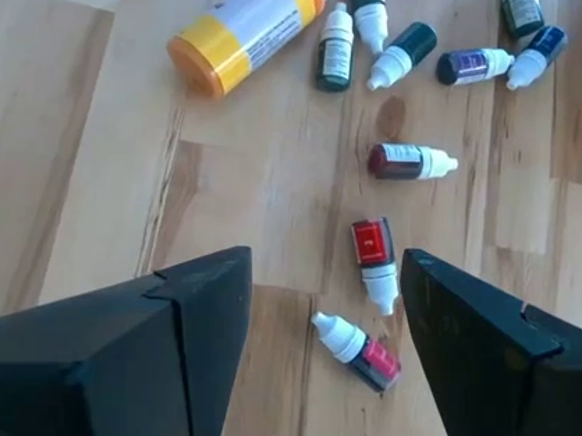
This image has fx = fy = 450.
Query: In a horizontally flipped copy of this image, which side of the white cap @ <344, 339> would the bottle @ <251, 22> be on, right or left?
Result: Right.
Query: To carry something from the white cap @ <344, 339> over to the bottle @ <251, 22>, which direction in the camera image does the arm travel, left or right?
Result: Left.
